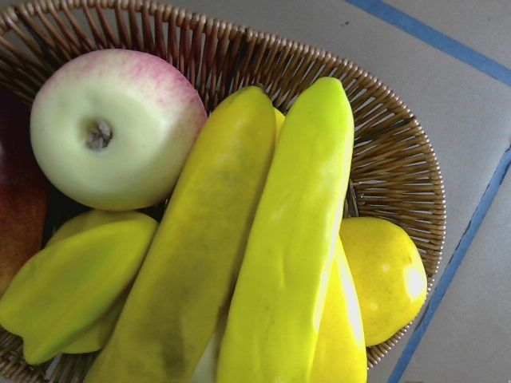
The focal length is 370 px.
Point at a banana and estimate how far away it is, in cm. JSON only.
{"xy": [270, 338], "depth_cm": 13.2}
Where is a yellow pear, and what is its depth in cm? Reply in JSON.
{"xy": [382, 253], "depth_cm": 19.7}
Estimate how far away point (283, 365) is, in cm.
13.1
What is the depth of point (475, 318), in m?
0.306
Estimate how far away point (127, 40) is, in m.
0.196
